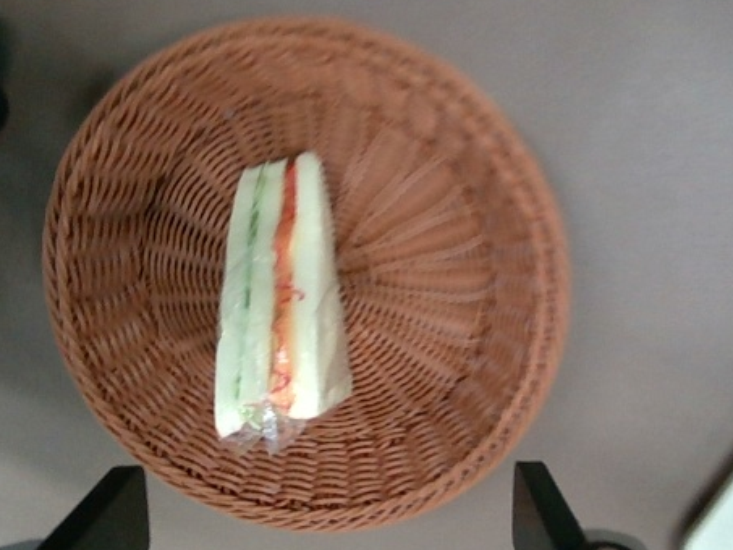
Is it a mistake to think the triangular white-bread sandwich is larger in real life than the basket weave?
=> yes
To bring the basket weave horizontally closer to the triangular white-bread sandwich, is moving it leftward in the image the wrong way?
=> no
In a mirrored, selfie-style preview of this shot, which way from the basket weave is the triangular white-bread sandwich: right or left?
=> right
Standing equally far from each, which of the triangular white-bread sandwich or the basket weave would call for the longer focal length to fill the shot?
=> the triangular white-bread sandwich
